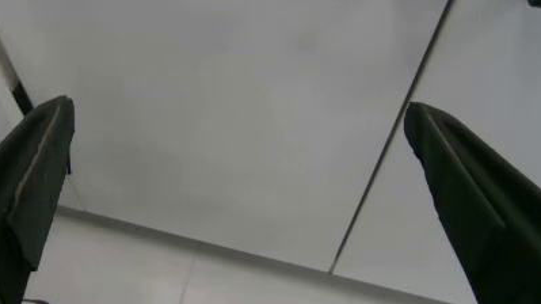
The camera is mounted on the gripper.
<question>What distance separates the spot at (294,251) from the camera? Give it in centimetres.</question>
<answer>I'd estimate 60.5 centimetres.</answer>
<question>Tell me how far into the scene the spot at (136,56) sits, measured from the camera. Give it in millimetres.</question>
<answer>Maybe 396 millimetres.</answer>
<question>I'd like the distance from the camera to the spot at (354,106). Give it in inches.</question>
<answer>Somewhere near 15.4 inches.</answer>
